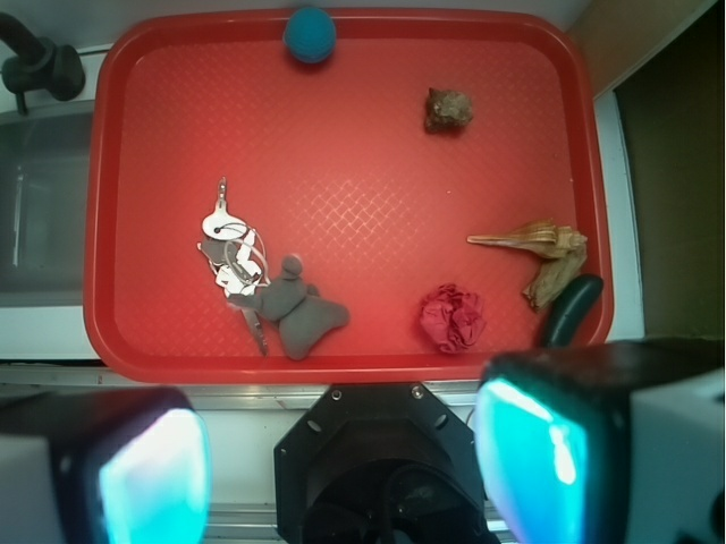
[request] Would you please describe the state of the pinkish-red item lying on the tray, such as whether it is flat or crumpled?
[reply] Crumpled into a ball
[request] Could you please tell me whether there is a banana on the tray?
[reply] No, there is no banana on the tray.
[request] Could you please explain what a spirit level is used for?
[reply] A spirit level is used to check whether a surface is perfectly horizontal or vertical.
[request] What's the range from the camera to the spot at (512, 209)? In cm, please.
[reply] Roughly 31.4 cm.
[request] If I'm looking through this camera, how far away is the blue ball at (309, 32)? In cm, please.
[reply] Roughly 30.0 cm.
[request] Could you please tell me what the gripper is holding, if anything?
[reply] Nothing
